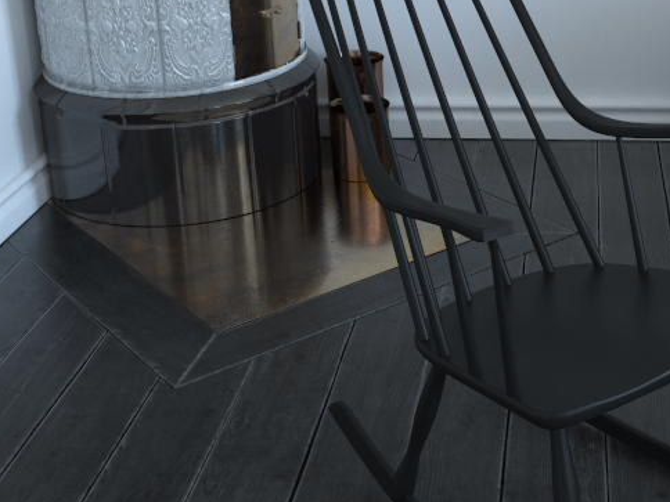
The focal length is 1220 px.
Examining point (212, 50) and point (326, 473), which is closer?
point (326, 473)

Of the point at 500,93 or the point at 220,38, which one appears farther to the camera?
the point at 500,93

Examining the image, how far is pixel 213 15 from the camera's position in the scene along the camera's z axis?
117 inches

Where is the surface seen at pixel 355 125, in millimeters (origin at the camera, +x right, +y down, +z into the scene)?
(30, -187, 1806)

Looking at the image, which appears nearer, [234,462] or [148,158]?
[234,462]

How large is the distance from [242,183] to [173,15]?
1.55ft

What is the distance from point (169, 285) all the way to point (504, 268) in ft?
3.44

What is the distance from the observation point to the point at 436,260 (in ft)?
9.41

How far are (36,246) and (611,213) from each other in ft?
4.69

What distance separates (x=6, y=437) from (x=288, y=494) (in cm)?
56

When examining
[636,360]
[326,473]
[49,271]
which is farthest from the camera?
[49,271]

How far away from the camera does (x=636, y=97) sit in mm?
3474

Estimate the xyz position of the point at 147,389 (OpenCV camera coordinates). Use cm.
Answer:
(-36, 26, 243)

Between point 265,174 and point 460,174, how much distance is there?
0.55 m

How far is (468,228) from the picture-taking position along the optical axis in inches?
58.4

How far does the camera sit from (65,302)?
2796 millimetres

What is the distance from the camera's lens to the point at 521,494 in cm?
205

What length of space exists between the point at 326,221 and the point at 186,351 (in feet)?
2.21

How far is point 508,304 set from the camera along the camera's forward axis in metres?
1.92

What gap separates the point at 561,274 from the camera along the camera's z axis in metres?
2.02

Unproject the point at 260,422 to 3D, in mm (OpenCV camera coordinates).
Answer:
(-133, 308, 2298)

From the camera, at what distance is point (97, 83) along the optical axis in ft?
9.99

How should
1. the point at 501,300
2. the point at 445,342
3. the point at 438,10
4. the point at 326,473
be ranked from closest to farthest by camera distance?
the point at 501,300 → the point at 445,342 → the point at 326,473 → the point at 438,10
